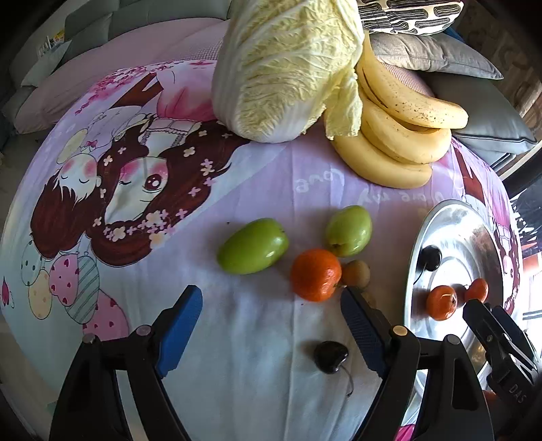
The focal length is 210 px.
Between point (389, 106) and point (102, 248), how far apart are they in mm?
303

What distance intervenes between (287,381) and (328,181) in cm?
18.1

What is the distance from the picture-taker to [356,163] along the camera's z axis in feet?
0.61

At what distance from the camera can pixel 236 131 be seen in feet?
0.59

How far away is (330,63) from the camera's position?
95 millimetres

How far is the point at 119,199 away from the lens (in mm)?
173

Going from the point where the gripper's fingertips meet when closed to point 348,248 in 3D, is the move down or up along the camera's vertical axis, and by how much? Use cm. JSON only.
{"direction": "up", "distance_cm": 2.3}

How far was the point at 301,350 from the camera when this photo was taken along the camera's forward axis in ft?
0.47

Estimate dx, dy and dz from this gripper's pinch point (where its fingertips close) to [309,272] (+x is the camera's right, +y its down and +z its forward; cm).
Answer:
(2.7, -0.8, 0.8)

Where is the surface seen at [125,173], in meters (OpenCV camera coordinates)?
(-0.159, -0.065, 0.181)

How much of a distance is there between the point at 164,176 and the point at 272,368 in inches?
7.83

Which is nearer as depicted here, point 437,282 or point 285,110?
point 285,110

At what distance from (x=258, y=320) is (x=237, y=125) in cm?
16.7

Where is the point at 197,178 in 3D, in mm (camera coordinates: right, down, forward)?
(-68, -52, 184)

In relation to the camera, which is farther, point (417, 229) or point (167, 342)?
point (417, 229)

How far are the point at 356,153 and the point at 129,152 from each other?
24.6 centimetres

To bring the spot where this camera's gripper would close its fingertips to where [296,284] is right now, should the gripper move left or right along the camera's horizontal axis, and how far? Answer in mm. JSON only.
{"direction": "right", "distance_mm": 19}

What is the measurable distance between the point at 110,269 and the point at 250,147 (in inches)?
7.24

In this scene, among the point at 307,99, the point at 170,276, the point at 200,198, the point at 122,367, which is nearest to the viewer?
the point at 122,367

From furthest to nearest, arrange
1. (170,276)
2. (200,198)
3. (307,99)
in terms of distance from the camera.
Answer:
(200,198) > (170,276) > (307,99)

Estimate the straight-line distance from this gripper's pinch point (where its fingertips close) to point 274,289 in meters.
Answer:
0.03

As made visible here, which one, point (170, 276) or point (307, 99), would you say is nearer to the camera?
point (307, 99)

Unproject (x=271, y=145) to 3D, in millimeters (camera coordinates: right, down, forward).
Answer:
(1, -91, 201)

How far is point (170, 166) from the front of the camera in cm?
18.5

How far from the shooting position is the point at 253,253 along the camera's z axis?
0.469 feet

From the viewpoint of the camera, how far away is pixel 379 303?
0.16 m

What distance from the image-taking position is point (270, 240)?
0.15 metres
